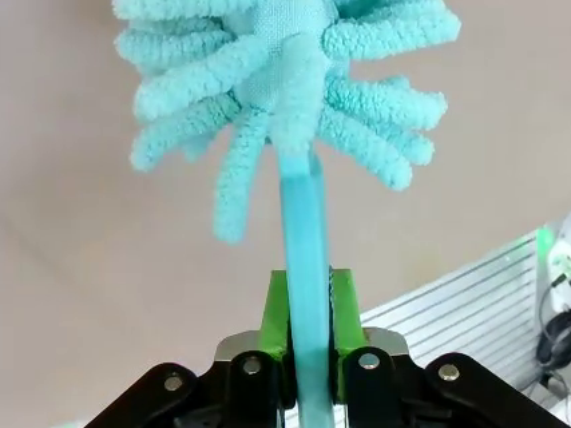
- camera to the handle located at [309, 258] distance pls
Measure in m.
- That's 0.109 m.
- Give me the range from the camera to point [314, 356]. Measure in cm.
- Maybe 11.4 cm.
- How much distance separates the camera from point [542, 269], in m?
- About 0.753 m.
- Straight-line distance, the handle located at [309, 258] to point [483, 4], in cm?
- I'd say 39.4 cm.
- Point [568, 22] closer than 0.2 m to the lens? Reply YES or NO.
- NO
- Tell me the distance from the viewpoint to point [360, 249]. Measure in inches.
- About 17.5 in from the camera.
